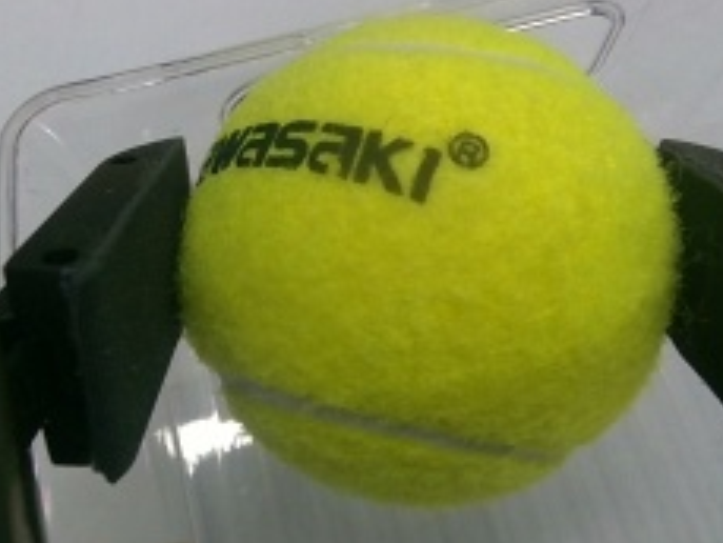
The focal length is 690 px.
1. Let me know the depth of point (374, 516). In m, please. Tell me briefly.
The depth is 0.16 m.
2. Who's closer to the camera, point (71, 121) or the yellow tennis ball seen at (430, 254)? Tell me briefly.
Going with the yellow tennis ball seen at (430, 254).
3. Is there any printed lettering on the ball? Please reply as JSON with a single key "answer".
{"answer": "yes"}
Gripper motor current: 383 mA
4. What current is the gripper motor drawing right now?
The gripper motor is drawing 383 mA.
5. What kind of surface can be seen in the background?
It is a plain, pale grey surface with a clear plastic container on it.
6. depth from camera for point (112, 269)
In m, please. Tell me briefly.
The camera is 0.08 m from point (112, 269).
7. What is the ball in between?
Two black gripper fingers
